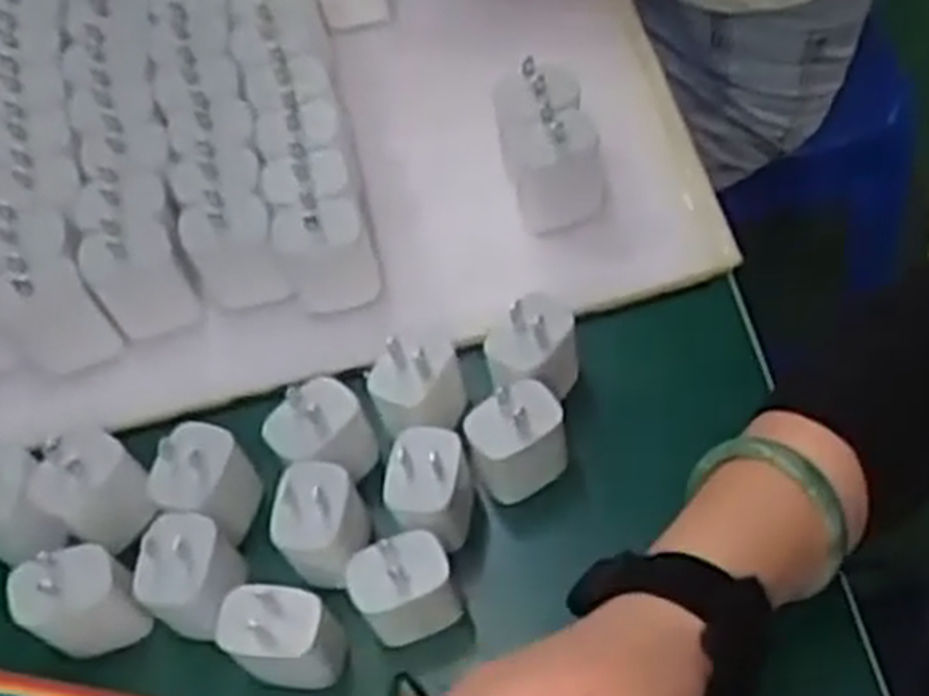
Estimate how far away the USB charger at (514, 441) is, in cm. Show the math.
Edges: (498, 387), (536, 493)
Real span ≈ 5.0 cm
Apparent span = √((536 - 498)² + (493 - 387)²) = 113 px
Focal length ≈ 1130 px
Distance = focal length × real span / apparent span = 1130 × 5.0 / 113 = 50.0 cm
